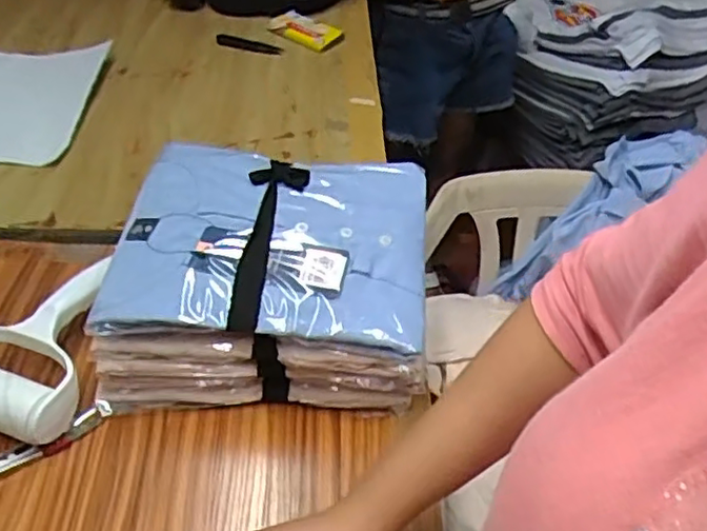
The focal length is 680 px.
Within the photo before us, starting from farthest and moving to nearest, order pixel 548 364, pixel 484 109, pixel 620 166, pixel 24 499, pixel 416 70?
pixel 484 109
pixel 416 70
pixel 620 166
pixel 24 499
pixel 548 364

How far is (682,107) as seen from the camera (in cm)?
165.2

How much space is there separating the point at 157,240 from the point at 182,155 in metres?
0.110

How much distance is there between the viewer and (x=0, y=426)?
0.517 m

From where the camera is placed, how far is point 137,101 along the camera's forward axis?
0.882m

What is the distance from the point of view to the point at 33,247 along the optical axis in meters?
0.689

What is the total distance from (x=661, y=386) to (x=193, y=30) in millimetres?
1016

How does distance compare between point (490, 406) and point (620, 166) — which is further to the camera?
point (620, 166)

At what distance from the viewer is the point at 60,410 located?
1.714 feet

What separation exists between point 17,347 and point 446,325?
1.728 ft

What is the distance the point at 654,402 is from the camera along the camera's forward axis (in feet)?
0.703

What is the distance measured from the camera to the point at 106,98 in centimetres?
85.5

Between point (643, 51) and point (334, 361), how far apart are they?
1345 millimetres

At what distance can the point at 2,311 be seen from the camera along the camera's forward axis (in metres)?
0.654

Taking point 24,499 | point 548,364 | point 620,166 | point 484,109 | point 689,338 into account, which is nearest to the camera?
point 689,338

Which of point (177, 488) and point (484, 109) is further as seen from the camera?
point (484, 109)

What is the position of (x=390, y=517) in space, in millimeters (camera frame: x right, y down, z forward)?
(23, 154, 418)

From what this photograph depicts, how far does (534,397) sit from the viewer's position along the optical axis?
0.410 meters

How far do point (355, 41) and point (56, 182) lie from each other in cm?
51.1

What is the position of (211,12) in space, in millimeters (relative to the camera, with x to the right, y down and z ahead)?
(-223, -399, 1085)

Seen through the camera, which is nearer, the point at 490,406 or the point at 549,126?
the point at 490,406

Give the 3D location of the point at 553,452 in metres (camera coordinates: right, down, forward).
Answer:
(0.070, 0.065, 0.235)

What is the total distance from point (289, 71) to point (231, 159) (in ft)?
1.328
